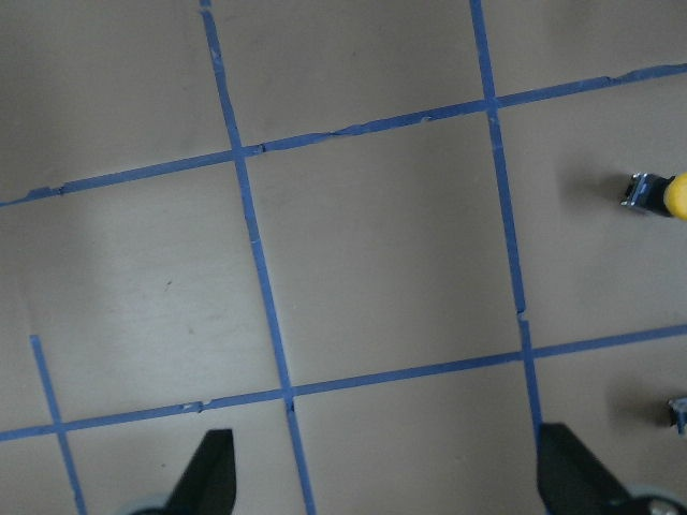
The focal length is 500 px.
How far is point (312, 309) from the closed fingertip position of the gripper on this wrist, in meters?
0.332

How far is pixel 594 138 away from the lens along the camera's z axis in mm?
452

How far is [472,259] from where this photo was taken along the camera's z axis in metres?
0.474

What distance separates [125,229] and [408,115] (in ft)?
0.965

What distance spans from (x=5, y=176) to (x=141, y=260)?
0.513 ft

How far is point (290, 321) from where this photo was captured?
49.2 cm

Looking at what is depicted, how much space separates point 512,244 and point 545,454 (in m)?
0.352

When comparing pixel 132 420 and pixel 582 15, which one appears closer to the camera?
pixel 582 15

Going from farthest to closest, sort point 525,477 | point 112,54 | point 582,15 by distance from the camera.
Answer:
point 525,477, point 112,54, point 582,15

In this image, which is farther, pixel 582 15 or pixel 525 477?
pixel 525 477

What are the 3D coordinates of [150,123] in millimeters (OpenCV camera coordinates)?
(-185, -127, 474)

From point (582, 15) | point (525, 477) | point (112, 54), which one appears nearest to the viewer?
point (582, 15)

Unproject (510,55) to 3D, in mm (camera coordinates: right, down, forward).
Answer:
(148, -182, 447)

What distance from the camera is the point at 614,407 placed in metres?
0.485

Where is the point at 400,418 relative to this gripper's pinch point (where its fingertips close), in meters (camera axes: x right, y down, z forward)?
(0.043, 0.104, 0.339)

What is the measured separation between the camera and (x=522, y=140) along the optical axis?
0.456m

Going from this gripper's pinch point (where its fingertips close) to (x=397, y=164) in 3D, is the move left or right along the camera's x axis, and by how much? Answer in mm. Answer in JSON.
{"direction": "right", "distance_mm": 37}

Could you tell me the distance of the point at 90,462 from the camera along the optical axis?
0.526 metres

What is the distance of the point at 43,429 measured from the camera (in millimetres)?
523

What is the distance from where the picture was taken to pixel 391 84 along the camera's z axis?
0.456 metres

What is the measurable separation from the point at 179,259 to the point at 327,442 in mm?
237

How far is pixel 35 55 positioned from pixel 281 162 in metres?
0.255

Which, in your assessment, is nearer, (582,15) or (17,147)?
(582,15)

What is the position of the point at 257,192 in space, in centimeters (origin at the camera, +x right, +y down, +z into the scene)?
(-8.5, -6.2, 47.7)

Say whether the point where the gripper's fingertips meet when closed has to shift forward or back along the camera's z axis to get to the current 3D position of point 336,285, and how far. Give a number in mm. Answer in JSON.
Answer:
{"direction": "forward", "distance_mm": 325}

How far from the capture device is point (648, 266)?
1.526ft

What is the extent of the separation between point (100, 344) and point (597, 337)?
491mm
